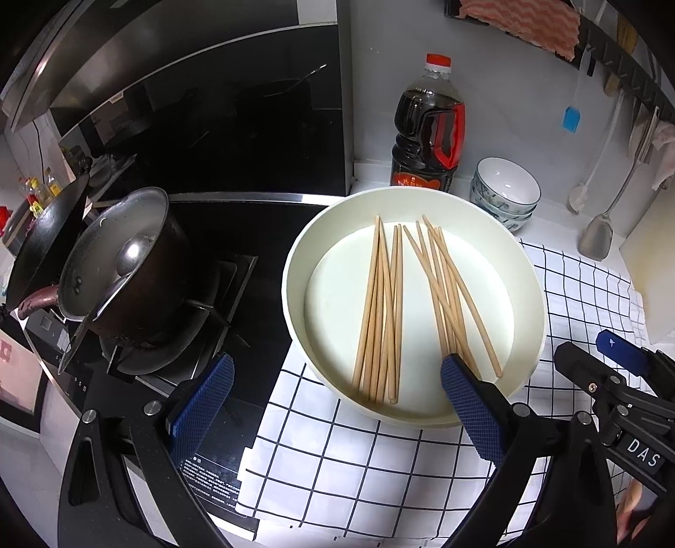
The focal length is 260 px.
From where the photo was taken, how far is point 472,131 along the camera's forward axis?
33.4cm

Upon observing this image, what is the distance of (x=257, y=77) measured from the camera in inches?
10.15

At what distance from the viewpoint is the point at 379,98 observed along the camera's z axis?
0.33 m

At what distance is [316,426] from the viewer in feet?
0.77

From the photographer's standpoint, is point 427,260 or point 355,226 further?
point 355,226

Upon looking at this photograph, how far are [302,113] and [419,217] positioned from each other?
22.2 centimetres

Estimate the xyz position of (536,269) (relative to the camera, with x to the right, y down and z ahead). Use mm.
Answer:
(318, -21, 324)

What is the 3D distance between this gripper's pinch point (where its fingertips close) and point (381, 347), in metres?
0.14

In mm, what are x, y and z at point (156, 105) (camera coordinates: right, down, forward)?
(-316, -309, 287)

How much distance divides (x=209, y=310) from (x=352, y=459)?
0.22m

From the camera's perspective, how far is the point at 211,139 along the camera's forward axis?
353mm

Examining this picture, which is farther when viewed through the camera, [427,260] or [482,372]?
[427,260]

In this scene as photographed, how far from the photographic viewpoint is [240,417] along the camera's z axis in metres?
0.24

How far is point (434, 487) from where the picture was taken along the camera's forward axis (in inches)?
7.51

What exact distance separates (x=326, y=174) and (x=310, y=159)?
3.5cm

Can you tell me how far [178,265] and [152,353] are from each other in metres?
0.12

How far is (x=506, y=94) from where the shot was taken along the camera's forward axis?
0.26 meters

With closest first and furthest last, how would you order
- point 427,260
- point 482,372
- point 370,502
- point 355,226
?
1. point 370,502
2. point 482,372
3. point 427,260
4. point 355,226

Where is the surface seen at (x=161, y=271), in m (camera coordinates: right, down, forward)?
(-0.175, -0.011, 0.214)

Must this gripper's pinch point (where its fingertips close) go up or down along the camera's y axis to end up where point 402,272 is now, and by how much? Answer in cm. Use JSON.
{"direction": "up", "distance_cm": 4.6}

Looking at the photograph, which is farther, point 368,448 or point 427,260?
point 427,260

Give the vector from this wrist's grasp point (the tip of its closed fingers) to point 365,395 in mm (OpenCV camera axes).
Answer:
(27, 75, 103)

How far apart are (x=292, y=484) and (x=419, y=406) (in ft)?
0.50

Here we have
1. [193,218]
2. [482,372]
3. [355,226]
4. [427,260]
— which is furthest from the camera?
[193,218]

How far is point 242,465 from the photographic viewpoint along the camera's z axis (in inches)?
7.95

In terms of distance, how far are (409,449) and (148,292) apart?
30.5cm

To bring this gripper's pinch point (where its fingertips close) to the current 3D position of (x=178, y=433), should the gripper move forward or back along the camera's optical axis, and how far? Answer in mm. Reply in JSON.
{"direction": "back", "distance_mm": 74}
